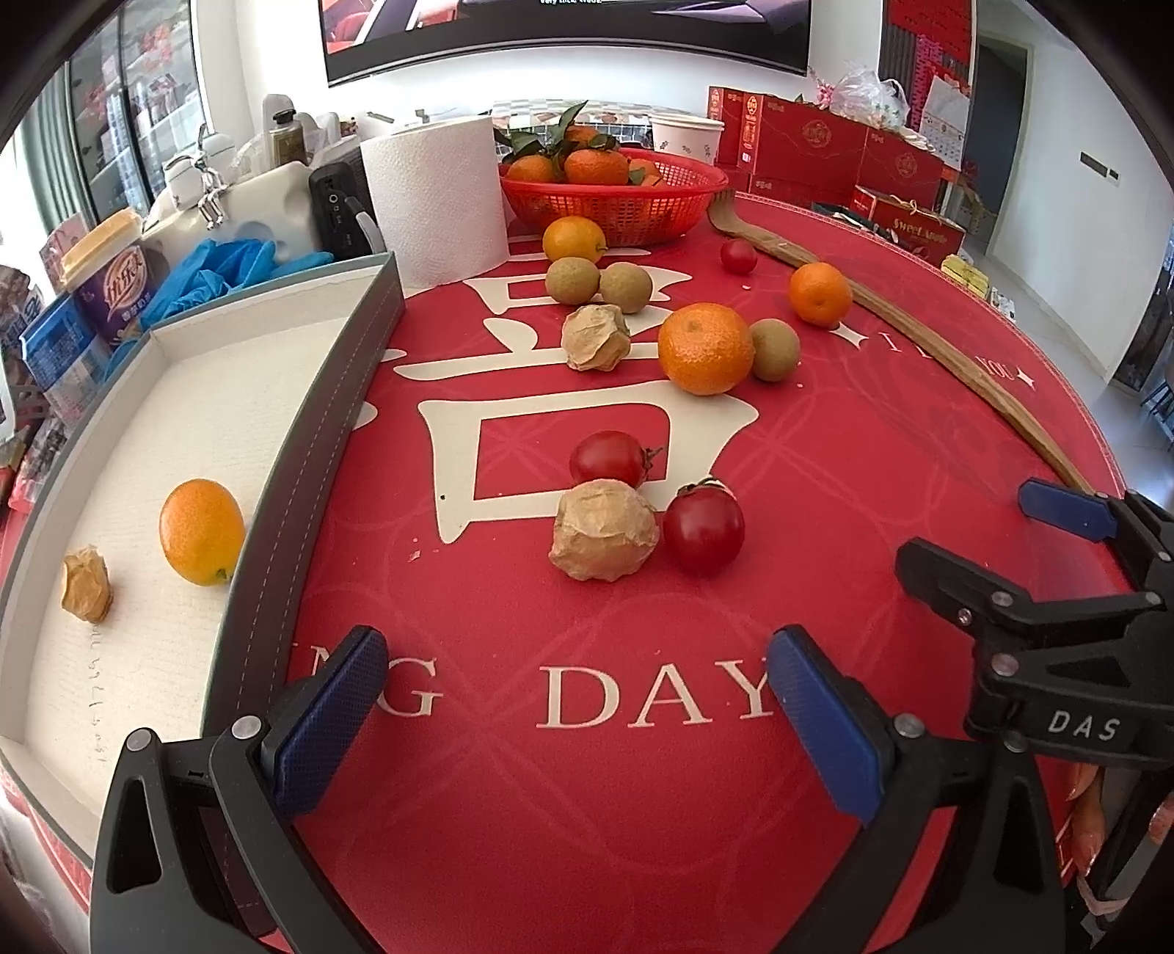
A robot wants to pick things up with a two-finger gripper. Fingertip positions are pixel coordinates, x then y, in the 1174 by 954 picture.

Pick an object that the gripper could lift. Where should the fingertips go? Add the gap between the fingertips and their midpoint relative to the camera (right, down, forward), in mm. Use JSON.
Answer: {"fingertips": [[561, 388], [636, 328]], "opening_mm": 54, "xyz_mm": [11, -60, 178]}

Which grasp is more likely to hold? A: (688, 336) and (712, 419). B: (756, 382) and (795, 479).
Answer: A

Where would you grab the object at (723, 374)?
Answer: [[646, 338], [762, 412]]

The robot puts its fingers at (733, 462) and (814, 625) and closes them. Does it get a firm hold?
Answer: No

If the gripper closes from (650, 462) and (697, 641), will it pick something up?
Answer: Yes

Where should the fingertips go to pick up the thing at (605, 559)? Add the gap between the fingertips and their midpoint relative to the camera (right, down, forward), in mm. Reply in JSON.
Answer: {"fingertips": [[635, 481], [654, 611]], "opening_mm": 43, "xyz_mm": [20, 11, 127]}

